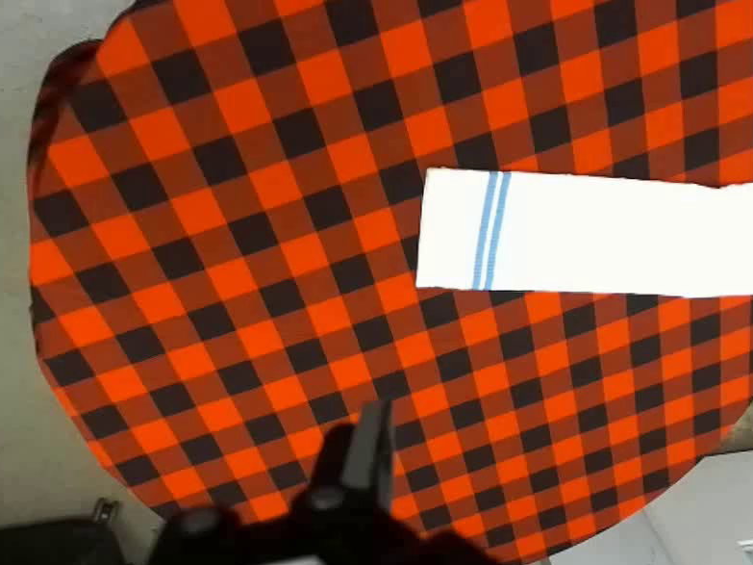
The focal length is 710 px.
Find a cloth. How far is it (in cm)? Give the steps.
Position in the image: (524, 232)
Edges: (620, 293), (624, 179)
Span in the image = sqrt((624 - 620)^2 + (293 - 179)^2) = 114 px
True span ≈ 13.7 cm
Depth = focal length * true span / span in the image = 710 * 13.7 / 114 = 85.3 cm
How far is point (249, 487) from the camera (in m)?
0.906
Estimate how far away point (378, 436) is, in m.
0.143
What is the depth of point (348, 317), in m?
0.799
